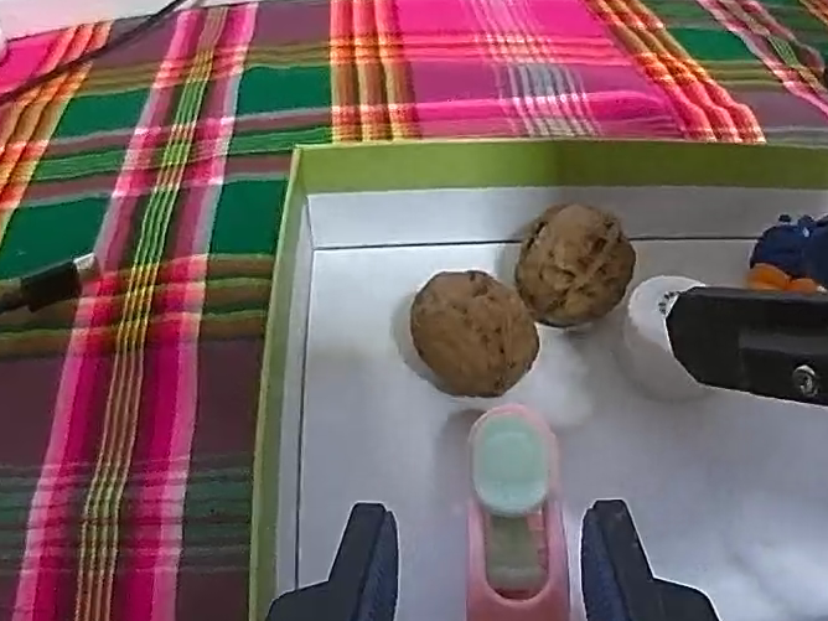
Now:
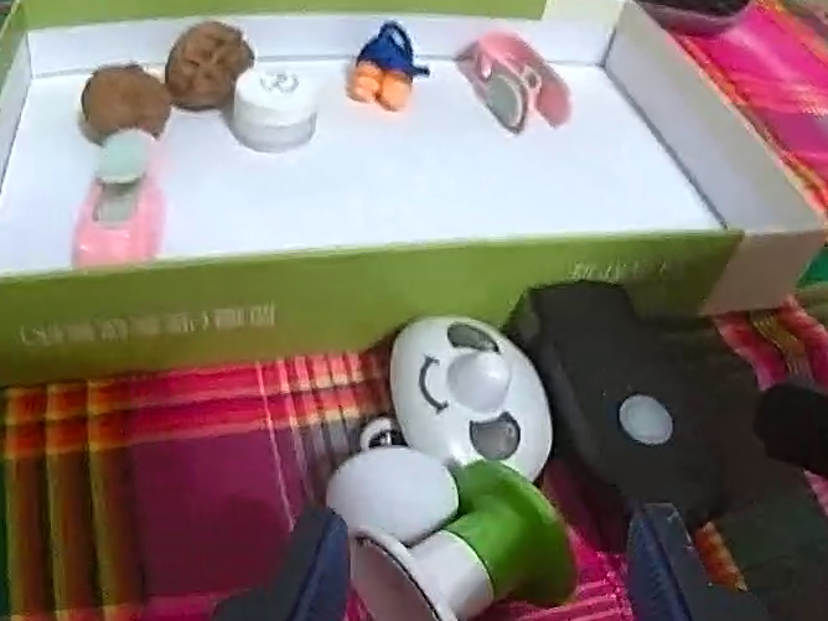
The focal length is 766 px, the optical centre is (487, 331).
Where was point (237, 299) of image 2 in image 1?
out of view
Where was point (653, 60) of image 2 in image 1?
out of view
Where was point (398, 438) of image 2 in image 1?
out of view
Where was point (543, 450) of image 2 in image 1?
out of view
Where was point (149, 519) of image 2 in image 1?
out of view
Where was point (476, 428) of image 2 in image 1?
out of view
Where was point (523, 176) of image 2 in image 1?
out of view
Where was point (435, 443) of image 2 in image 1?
out of view
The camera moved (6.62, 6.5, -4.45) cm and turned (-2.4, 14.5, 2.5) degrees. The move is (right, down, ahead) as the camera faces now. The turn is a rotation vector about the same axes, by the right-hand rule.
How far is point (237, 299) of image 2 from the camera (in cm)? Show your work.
Match in image 1: out of view, so can't triangulate
Depth by eye ≈ 15.9 cm
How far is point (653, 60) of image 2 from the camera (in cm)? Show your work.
Match in image 1: out of view, so can't triangulate
Depth by eye ≈ 28.4 cm
